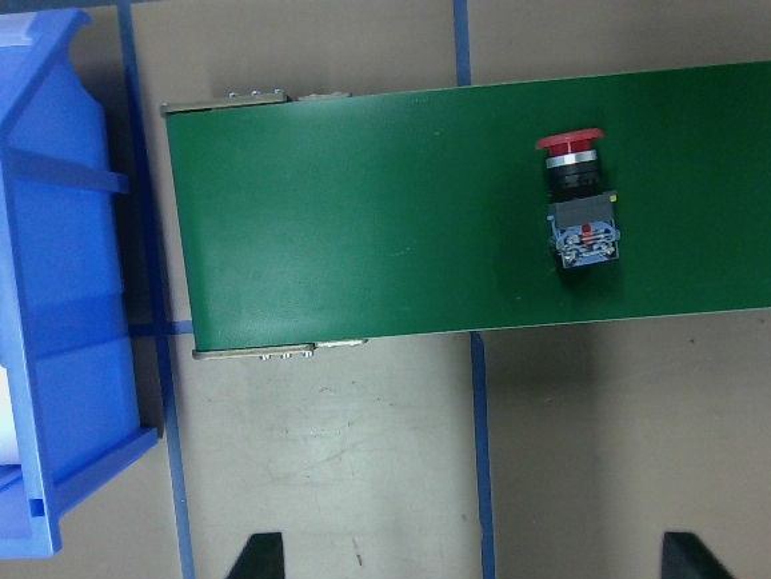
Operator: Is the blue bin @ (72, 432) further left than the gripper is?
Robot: yes
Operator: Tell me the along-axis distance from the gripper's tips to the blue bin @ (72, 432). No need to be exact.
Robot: 22 cm
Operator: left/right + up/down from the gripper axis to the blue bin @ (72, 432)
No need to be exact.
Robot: 24 cm to the left, 4 cm down
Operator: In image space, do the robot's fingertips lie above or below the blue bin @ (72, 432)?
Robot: below
